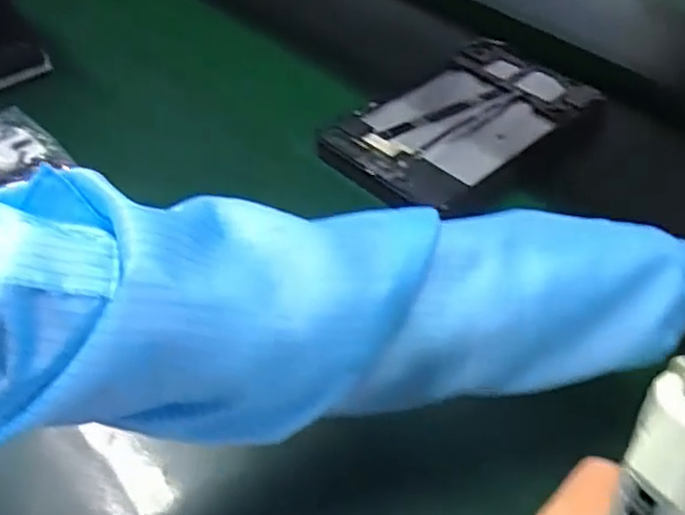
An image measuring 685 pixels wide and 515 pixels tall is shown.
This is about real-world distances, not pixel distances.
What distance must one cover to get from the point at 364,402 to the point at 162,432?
3.52 inches

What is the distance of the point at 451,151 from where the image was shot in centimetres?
59.5

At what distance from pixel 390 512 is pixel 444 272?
0.566 ft

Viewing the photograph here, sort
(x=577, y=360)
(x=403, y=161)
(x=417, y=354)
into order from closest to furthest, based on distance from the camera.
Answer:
(x=417, y=354) < (x=577, y=360) < (x=403, y=161)

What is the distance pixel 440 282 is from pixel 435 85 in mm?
404

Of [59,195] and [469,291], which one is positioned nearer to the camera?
[59,195]

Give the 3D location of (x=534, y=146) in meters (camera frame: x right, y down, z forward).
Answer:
(0.166, -0.096, 0.596)

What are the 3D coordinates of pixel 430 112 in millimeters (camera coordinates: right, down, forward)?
(81, -133, 632)

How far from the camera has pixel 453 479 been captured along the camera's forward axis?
40.3 cm

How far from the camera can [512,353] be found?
31.5cm

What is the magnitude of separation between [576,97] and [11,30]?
0.539 meters

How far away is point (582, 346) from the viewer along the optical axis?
1.070ft

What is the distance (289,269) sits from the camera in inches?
10.68

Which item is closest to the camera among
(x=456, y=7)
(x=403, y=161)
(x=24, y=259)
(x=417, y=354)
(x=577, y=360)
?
(x=24, y=259)

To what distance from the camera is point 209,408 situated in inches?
11.02

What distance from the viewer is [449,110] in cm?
63.6

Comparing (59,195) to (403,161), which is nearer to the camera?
(59,195)

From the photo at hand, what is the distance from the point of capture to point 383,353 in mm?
290

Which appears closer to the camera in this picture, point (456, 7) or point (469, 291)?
point (469, 291)

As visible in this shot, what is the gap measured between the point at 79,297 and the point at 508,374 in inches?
7.55

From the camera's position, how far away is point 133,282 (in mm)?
230

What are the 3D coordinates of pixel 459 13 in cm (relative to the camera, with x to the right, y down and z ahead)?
(14.2, -29.6, 83.8)

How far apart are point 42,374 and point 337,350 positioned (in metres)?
0.107
